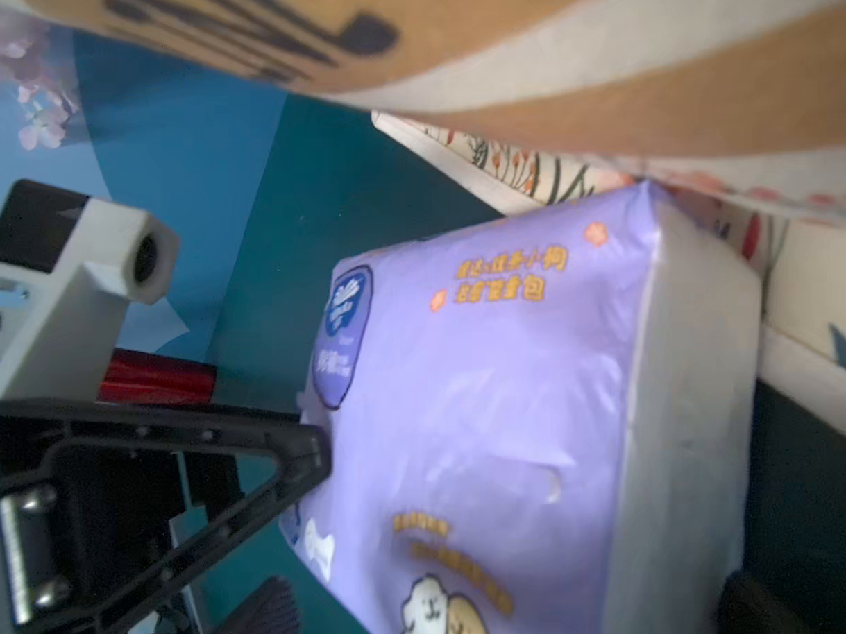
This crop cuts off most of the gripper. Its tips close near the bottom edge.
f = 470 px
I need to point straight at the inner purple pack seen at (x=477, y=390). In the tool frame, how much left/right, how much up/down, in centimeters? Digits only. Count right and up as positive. [-0.8, 3.6]
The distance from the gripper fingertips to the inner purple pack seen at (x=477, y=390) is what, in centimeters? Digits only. 4.5
